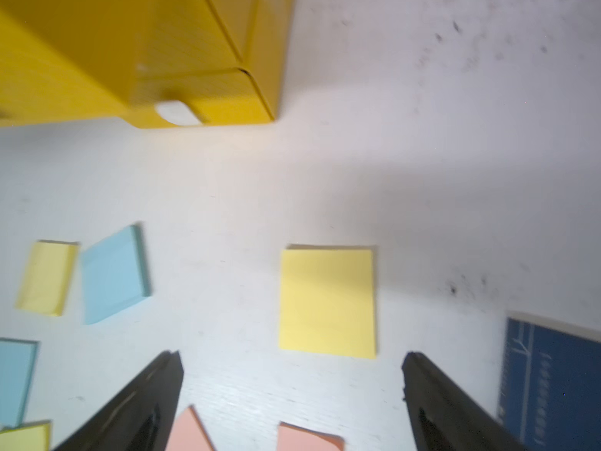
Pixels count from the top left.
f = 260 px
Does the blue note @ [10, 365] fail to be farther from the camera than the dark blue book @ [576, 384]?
no
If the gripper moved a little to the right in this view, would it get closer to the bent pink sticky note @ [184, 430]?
no
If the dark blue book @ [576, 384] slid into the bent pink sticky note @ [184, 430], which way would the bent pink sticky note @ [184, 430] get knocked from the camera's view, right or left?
left
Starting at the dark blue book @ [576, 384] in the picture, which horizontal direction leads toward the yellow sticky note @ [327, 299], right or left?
left
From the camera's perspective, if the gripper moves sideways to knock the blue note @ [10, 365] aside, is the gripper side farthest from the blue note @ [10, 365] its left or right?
right
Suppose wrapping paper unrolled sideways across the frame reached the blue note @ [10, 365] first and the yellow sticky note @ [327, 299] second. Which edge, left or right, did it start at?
left
